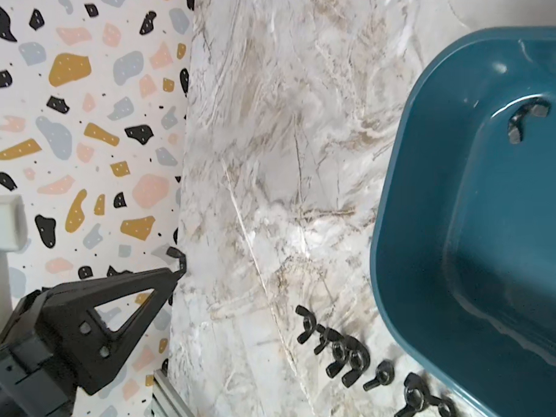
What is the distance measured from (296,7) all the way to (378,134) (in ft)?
0.631

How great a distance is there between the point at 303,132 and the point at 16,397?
30.0cm

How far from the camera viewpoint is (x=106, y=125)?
0.733 metres

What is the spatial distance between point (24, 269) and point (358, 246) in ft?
1.889

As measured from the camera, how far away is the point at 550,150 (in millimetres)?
213

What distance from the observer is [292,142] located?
1.472 ft

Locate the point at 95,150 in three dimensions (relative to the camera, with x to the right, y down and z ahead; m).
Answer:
(-0.286, -0.087, 0.731)

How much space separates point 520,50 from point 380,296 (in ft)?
0.479

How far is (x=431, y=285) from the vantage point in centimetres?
25.9

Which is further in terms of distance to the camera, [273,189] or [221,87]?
[221,87]

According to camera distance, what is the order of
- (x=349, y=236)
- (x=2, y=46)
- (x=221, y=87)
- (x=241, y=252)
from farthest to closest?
(x=2, y=46) → (x=221, y=87) → (x=241, y=252) → (x=349, y=236)

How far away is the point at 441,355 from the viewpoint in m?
0.209

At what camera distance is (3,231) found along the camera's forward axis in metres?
0.272

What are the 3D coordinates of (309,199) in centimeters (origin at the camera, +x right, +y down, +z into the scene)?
(3.5, -0.9, 41.7)

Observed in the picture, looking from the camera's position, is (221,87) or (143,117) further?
(143,117)

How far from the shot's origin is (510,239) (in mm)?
230

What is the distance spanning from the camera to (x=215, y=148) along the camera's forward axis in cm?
62.0

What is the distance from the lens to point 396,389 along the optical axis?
12.17 inches

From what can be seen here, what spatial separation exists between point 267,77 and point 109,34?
352 mm

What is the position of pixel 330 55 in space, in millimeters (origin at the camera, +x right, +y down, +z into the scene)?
(54, -137, 397)

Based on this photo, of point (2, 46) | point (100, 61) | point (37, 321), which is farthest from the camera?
point (100, 61)

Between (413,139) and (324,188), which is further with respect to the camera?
(324,188)

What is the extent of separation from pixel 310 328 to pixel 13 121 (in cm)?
54.3
